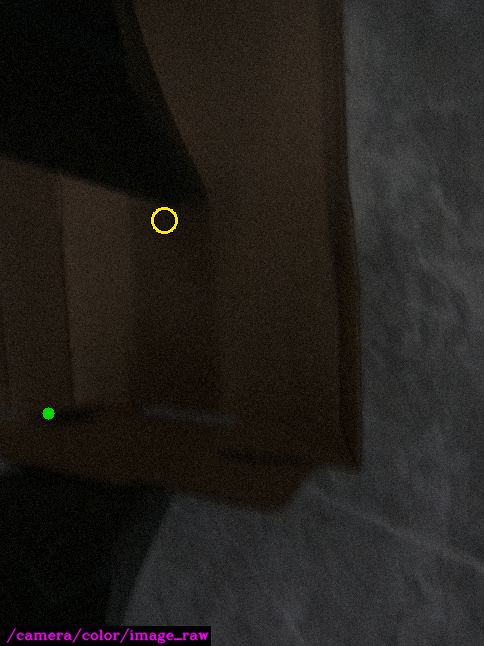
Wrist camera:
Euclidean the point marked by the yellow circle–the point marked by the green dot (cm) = 9.6
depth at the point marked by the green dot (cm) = 16.9
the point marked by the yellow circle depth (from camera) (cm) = 16.3
